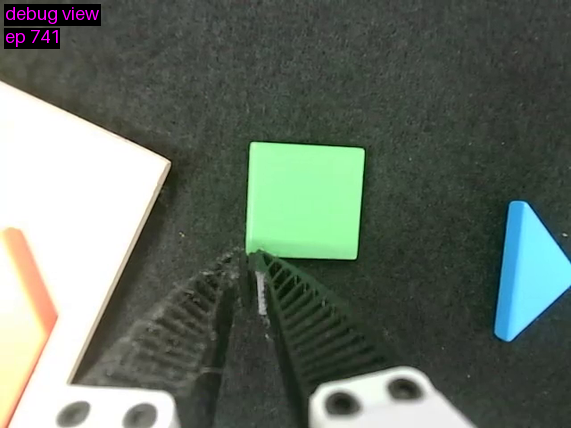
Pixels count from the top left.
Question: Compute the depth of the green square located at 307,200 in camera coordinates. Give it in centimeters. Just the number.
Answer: 12.8

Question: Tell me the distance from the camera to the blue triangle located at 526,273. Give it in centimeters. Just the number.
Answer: 13.6

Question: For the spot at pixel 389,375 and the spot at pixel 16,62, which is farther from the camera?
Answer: spot at pixel 16,62

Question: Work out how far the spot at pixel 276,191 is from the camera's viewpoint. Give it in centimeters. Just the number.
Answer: 12.7

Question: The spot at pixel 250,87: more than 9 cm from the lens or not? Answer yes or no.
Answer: Yes.

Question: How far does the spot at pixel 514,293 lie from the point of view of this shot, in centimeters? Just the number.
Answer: 13.7

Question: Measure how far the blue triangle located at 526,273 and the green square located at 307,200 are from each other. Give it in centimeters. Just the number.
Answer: 7.8

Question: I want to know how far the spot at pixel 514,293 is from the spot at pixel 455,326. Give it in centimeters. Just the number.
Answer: 2.3

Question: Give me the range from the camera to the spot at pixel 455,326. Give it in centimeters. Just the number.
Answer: 14.6

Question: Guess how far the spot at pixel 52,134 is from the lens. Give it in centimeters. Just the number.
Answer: 12.5

